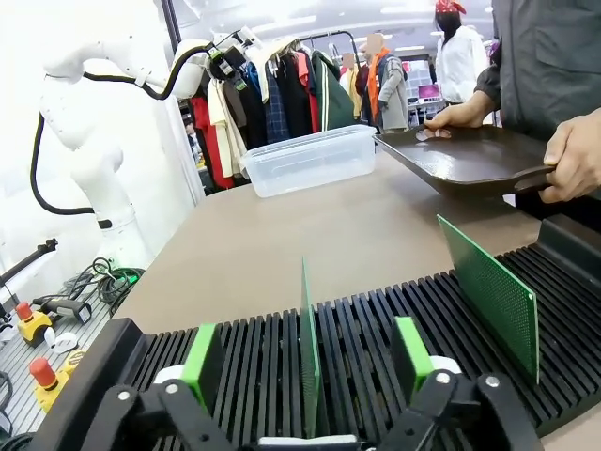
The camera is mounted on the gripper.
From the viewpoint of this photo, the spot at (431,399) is 9.6 cm away.
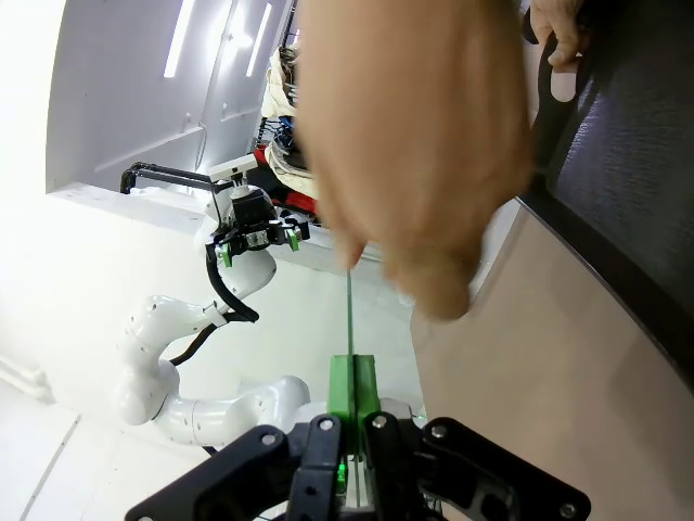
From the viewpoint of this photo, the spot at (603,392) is 26.0 cm away.
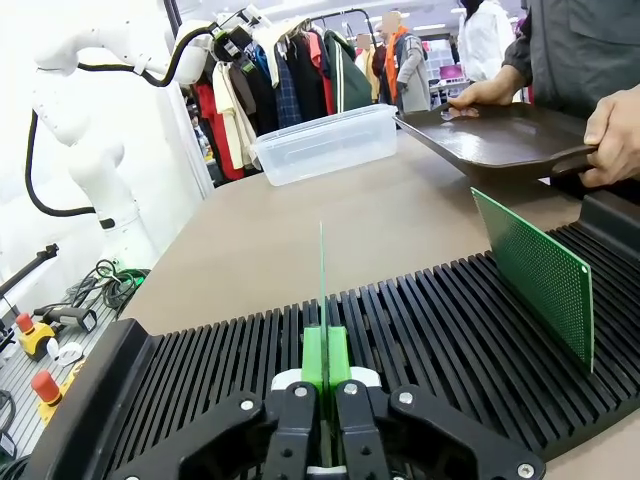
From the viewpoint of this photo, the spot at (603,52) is 32.5 cm away.
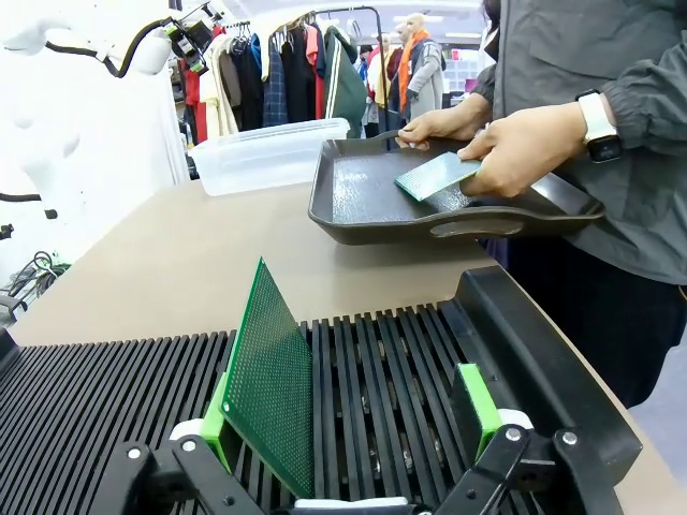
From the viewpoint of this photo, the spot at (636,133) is 25.7 cm away.
